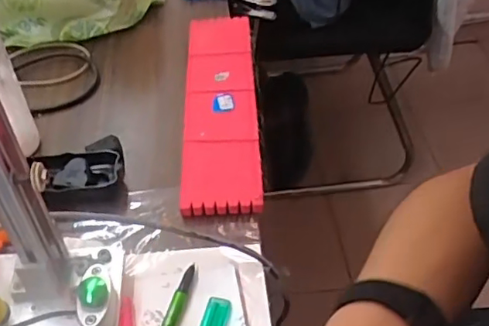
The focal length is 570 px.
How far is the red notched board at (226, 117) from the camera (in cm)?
65.9
